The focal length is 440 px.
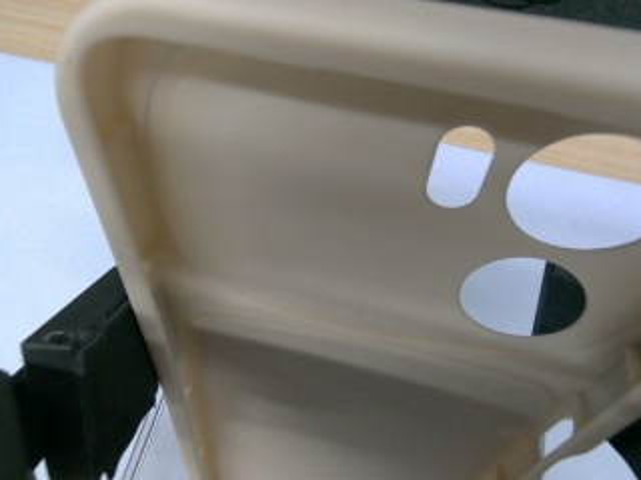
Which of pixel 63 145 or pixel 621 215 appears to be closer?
pixel 621 215

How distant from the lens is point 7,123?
0.25 meters

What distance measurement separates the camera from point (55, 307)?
0.20 metres

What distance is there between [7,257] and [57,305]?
1.60 inches

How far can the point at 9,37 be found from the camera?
10.86 inches

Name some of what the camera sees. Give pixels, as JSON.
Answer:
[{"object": "case", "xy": [369, 261]}]

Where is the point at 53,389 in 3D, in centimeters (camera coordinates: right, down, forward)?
(-4.0, 2.2, 6.4)

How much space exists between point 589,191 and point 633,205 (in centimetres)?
2.1

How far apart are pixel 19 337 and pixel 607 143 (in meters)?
0.30

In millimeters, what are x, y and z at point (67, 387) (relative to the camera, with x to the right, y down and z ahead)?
(-38, 22, 64)

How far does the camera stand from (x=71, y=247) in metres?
0.21

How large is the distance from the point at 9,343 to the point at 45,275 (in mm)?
34

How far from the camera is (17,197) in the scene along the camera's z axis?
0.747 ft

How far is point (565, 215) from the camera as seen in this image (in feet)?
0.70

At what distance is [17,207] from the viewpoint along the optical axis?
22.5 centimetres

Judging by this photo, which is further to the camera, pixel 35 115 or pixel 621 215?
pixel 35 115

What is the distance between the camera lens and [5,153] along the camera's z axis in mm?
239
